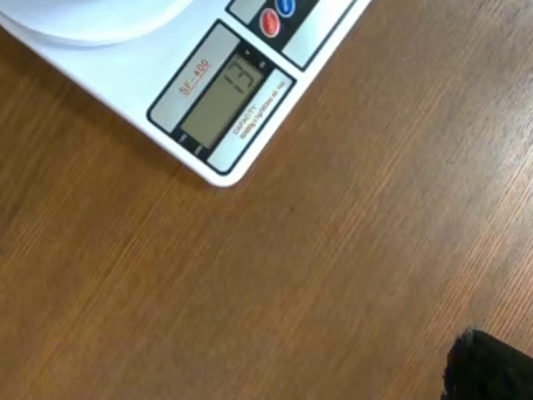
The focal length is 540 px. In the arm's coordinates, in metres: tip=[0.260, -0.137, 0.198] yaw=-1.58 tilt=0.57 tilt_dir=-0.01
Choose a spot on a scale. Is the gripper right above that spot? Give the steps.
Scale: at (198, 48)
Spot straight below the gripper: (203, 265)
Gap right in the image ≈ -0.003 m
Gap up in the image ≈ 0.118 m
Image right, in the arm's axes = (cos(yaw), sin(yaw)) = (cos(-1.58), sin(-1.58)) = (-0.009, -1.000)
Image up, in the arm's axes = (-sin(yaw), cos(yaw)) = (1.000, -0.009)
Move = gap right × image right + gap up × image up = -0.003 × (-0.009, -1.000) + 0.118 × (1.000, -0.009) = (0.118, 0.002) m
New position = tip + move = (0.260, -0.137) + (0.118, 0.002) = (0.378, -0.135) m
Length of the move = √(0.118² + 0.002²) = 0.118 m
Lined up (within 0.02 m)? 0.118 ≥ 0.02, so no
